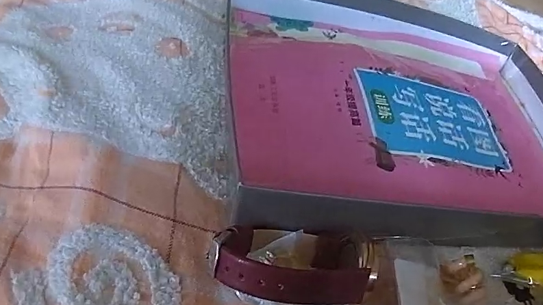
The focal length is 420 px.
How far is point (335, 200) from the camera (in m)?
0.182
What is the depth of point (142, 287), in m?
0.172
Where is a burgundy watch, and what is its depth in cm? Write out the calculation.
Location: (341, 275)
Edges: (212, 260), (377, 274)
Apparent size = √((377 - 212)² + (274 - 260)²) = 166 px
Physical size ≈ 6.9 cm
Depth = focal length × physical size / apparent size = 420 × 6.9 / 166 = 17.5 cm
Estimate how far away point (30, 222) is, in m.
0.178
